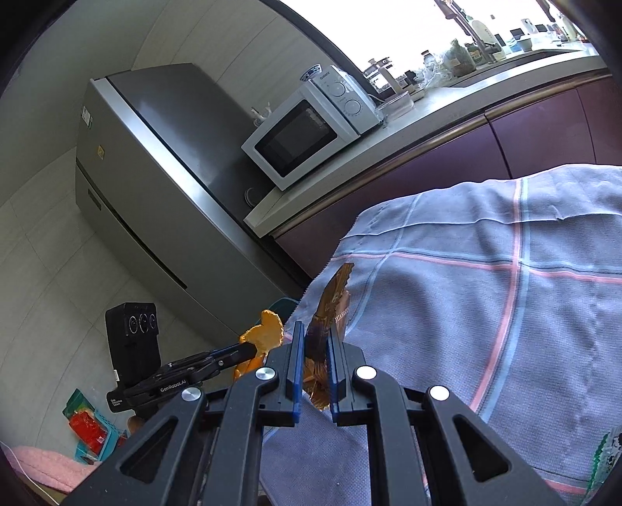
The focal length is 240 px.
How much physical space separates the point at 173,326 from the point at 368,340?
4.895 ft

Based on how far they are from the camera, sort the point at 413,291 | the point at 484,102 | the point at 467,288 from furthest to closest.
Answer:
the point at 484,102
the point at 413,291
the point at 467,288

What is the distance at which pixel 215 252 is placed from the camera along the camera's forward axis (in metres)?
0.760

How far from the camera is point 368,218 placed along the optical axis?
0.403 meters

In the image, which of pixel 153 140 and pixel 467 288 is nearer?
pixel 467 288

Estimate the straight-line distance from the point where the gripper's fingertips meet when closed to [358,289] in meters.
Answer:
0.166

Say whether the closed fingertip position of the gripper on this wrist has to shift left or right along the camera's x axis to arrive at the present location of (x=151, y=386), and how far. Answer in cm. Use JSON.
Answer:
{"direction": "left", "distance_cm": 14.0}

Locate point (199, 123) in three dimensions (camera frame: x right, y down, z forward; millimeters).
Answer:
(-449, -574, 740)

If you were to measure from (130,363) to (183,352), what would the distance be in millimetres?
1400

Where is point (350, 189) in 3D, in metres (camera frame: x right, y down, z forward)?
(0.096, -0.201, 0.574)

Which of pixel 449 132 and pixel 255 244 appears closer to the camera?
pixel 449 132

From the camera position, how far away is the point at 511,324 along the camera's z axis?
12.9 centimetres

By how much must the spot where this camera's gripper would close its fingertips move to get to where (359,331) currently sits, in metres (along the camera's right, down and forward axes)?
(0.049, 0.030, 0.113)

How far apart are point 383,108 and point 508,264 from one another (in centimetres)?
69.4

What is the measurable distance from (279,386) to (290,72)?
1201 millimetres

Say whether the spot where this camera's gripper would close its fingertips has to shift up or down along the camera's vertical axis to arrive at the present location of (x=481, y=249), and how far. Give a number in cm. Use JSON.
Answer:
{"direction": "up", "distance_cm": 5.6}

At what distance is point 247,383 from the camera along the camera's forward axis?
7.0 cm

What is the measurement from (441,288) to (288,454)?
0.216 meters

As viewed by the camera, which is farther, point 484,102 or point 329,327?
point 484,102

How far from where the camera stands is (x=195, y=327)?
4.423ft

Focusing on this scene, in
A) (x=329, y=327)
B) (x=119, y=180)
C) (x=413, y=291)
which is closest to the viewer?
(x=329, y=327)

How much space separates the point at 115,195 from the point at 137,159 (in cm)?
30.1

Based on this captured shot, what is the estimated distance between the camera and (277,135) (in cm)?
71.7

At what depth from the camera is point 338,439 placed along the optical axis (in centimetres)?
16.1

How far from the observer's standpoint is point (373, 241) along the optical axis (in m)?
0.346

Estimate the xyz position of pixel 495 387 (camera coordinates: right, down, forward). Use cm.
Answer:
(12.2, 7.9, 11.0)

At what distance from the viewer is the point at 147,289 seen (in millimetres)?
1239
